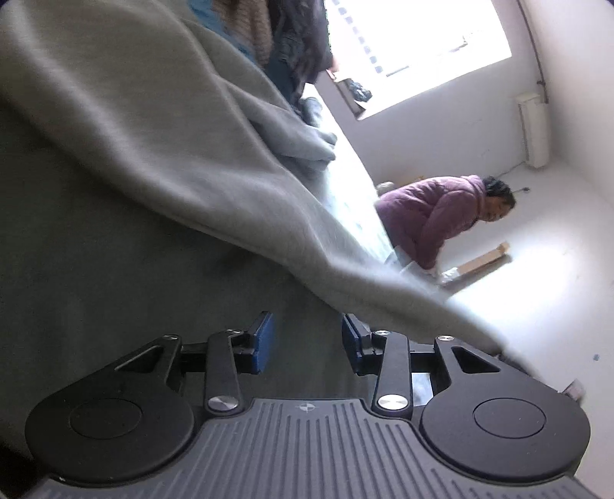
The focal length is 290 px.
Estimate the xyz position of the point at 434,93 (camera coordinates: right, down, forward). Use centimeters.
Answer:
(104.5, -134.8, 200.0)

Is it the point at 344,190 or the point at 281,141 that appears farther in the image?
the point at 344,190

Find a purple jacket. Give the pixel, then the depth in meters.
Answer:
(433, 215), 1.251 meters

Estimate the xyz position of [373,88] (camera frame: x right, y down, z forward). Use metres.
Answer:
(0.634, -1.666, 2.536)

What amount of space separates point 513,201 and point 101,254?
163.0 cm

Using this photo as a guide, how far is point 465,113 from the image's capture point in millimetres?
2076

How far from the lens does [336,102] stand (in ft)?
6.984

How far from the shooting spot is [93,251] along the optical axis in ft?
0.362

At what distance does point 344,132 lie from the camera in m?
2.274

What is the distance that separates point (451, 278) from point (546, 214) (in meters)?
1.146

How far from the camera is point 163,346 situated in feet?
0.286

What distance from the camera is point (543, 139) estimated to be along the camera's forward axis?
6.528ft

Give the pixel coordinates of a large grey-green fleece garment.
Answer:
(161,127)

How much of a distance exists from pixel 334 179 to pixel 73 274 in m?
0.624

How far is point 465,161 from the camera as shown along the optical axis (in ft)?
7.732

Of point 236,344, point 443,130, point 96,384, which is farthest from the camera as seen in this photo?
point 443,130

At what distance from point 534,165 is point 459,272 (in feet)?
4.957

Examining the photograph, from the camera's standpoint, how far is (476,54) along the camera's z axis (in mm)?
1940

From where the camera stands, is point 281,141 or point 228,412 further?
point 281,141
